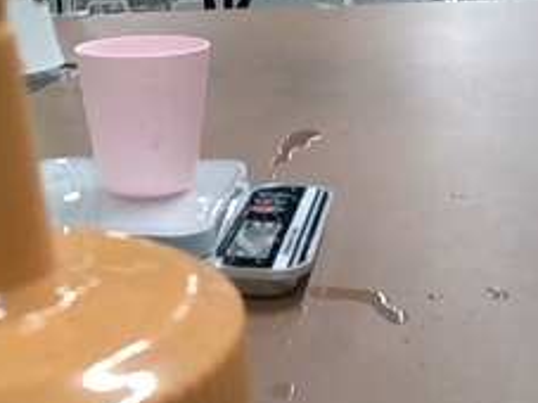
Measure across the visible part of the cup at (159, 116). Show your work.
Actual span: about 6.5 cm
Edges: (86, 116), (202, 116)
Span in the image = 202 - 86 = 116 px
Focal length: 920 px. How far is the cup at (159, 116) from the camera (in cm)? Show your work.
Depth = focal length * actual span / span in the image = 920 * 6.5 / 116 = 51.6 cm
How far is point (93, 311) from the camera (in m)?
0.08
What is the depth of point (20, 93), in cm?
8.7
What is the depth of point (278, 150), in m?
0.75
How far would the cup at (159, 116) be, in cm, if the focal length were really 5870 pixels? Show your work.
Depth = focal length * actual span / span in the image = 5870 * 6.5 / 116 = 328.9 cm
